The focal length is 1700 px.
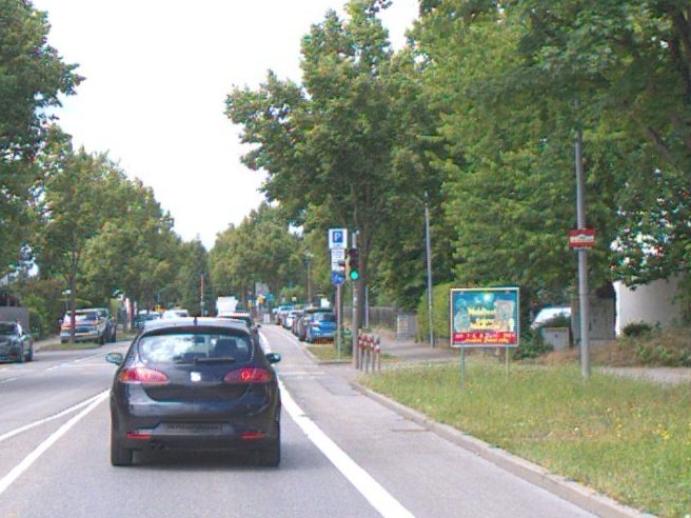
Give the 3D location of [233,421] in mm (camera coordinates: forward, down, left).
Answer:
(15669, 1432, 1041)

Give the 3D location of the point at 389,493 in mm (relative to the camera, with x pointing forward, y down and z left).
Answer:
(14371, 1886, -370)

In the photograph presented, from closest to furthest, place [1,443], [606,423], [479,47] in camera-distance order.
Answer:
[1,443] < [606,423] < [479,47]

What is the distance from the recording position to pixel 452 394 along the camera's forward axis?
25.7 meters

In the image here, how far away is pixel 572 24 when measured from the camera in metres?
23.6

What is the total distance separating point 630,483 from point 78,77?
95.0 ft

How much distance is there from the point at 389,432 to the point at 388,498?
315 inches

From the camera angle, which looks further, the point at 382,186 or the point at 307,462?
the point at 382,186

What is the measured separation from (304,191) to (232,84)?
4.03 metres

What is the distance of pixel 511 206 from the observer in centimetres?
4411

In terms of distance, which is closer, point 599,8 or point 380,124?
point 599,8

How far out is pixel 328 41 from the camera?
55.4 m

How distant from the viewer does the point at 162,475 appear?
15523 millimetres

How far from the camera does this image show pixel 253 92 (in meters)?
54.7

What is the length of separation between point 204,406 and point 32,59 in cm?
2307

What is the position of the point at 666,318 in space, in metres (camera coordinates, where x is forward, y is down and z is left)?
(49.79, 1.64, -9.22)

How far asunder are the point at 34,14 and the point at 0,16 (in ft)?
12.2

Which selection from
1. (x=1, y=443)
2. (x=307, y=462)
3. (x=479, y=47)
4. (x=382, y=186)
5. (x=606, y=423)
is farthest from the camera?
(x=382, y=186)

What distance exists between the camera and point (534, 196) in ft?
145

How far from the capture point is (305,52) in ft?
181

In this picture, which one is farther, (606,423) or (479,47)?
(479,47)

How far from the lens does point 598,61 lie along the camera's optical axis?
21.3 meters

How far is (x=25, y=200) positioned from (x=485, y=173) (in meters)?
28.5
